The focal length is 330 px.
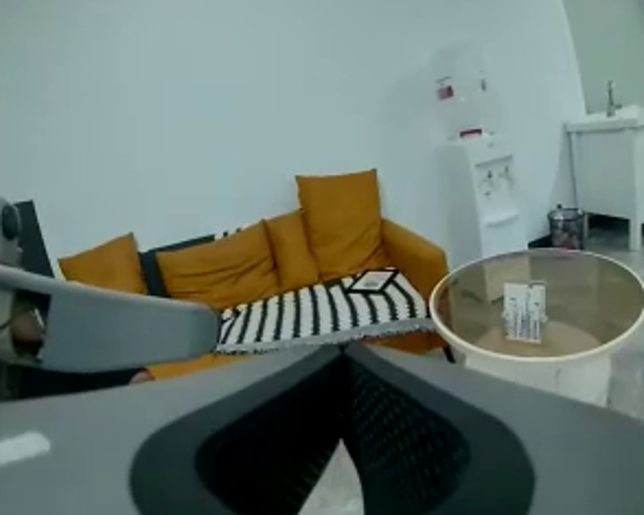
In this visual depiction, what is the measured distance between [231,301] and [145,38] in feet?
4.26

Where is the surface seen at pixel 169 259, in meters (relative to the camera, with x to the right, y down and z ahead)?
(-0.674, 0.026, 1.420)

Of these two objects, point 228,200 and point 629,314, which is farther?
point 228,200

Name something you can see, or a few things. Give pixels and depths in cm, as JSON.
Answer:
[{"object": "orange sofa", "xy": [217, 264], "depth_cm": 140.3}]

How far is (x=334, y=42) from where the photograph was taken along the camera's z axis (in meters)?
1.37

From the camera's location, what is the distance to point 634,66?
172.7 centimetres

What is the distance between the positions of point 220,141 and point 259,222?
0.43m

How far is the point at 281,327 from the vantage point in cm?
113.7

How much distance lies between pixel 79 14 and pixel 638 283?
2473 mm

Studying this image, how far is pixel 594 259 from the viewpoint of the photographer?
0.85 m

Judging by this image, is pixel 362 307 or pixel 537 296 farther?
pixel 362 307

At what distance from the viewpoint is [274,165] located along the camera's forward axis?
151.0 centimetres

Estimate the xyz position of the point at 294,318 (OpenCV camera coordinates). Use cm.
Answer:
(-9.5, 21.4, 116.3)

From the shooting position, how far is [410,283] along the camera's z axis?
1.23m

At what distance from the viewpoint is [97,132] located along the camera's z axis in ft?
4.46

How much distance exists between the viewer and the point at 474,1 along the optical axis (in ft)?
4.50

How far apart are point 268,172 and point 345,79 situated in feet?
1.93

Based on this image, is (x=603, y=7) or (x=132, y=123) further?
(x=603, y=7)
